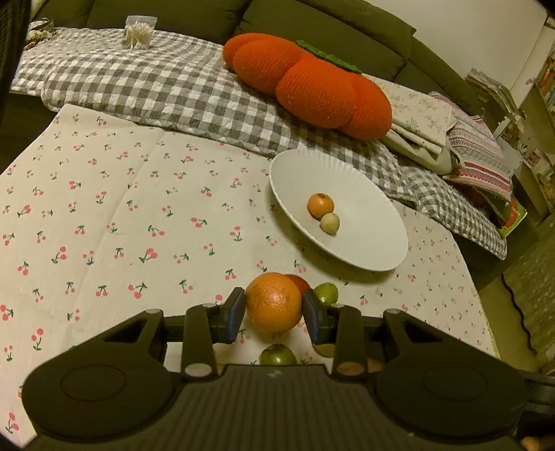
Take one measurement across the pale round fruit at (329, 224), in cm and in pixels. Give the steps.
Physical size ≈ 2.6 cm
Endpoints: (325, 232), (335, 213)
Apparent size = sqrt((335 - 325)^2 + (232 - 213)^2) = 21 px
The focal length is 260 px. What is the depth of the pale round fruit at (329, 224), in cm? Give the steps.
Depth = focal length * physical size / apparent size = 260 * 2.6 / 21 = 32.2 cm
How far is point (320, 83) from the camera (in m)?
0.34
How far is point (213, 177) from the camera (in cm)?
30.7
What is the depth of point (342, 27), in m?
0.65
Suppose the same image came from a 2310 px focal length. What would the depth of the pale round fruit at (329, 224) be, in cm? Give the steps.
Depth = focal length * physical size / apparent size = 2310 * 2.6 / 21 = 286.0 cm
